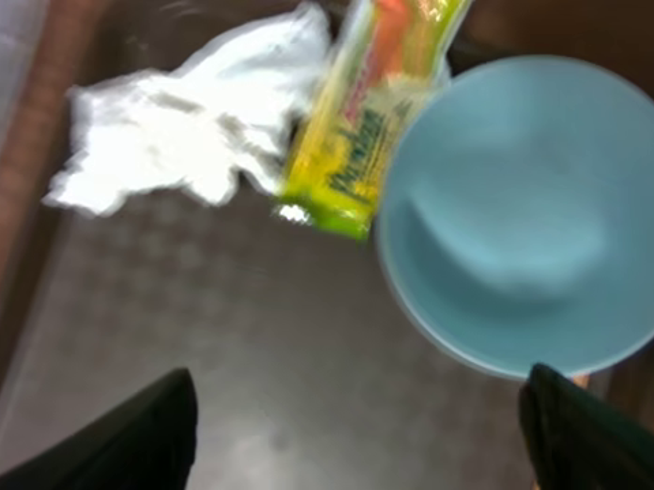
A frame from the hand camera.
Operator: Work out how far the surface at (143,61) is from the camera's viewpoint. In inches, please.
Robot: 9.1 in
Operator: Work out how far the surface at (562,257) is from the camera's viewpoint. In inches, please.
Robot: 7.8 in
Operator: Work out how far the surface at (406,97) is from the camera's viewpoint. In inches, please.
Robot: 8.0 in
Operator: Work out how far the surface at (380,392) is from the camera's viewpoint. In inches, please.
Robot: 8.3 in
